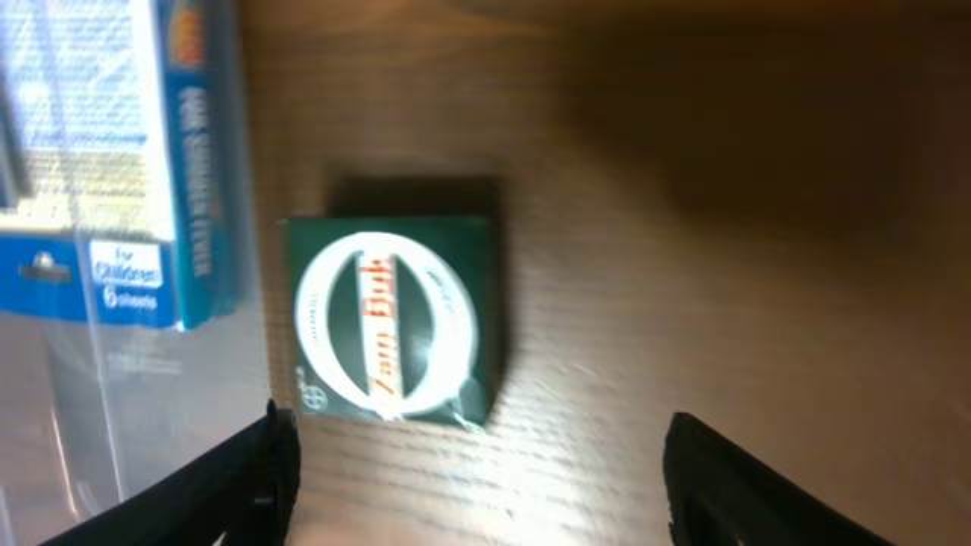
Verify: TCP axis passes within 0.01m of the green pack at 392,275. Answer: No
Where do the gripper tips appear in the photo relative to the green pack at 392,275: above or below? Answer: Below
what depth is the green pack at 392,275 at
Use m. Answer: Around 0.141m
